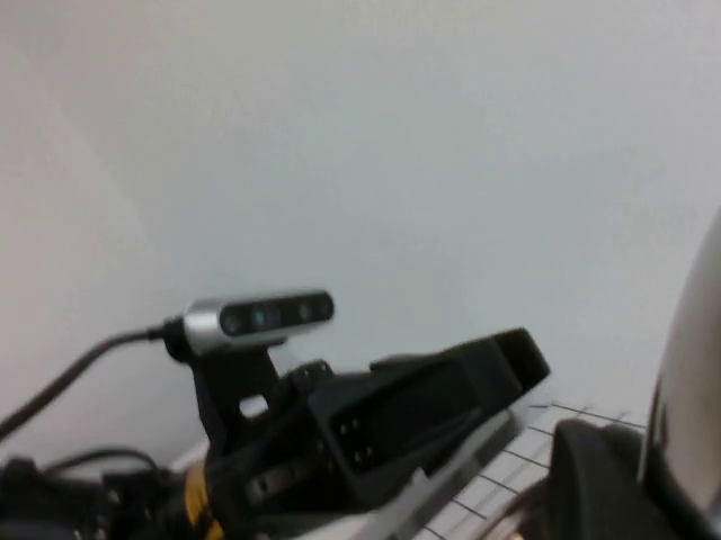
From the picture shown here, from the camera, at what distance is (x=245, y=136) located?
2.864 feet

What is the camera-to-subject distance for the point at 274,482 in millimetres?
249

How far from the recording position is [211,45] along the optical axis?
803 mm

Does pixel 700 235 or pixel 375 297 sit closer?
pixel 700 235

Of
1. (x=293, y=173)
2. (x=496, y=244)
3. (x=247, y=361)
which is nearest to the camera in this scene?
(x=247, y=361)

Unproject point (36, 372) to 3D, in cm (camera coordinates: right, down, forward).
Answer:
(-49.4, 13.6, 106.0)

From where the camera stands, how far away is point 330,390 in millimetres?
248

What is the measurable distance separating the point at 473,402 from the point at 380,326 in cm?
67.3

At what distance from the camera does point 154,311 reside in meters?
1.142

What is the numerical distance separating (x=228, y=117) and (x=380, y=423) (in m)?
0.701

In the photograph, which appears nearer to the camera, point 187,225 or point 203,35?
point 203,35

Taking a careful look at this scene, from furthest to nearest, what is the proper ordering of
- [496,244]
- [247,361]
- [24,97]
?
[24,97] → [496,244] → [247,361]

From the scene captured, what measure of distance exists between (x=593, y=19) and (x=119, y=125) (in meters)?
0.864

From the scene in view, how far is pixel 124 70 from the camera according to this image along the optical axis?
3.230 ft

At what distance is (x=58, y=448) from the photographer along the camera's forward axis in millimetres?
1069

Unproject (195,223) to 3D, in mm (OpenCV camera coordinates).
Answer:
(-268, -102, 1129)

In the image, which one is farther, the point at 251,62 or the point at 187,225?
the point at 187,225

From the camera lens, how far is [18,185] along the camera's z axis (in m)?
1.035

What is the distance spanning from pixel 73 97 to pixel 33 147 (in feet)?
0.346

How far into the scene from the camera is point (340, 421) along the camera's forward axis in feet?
0.801

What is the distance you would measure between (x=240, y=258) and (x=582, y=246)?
67.8 centimetres

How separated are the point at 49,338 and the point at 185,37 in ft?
1.720

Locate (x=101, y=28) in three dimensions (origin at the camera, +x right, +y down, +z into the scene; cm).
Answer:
(-35.5, -35.6, 95.6)
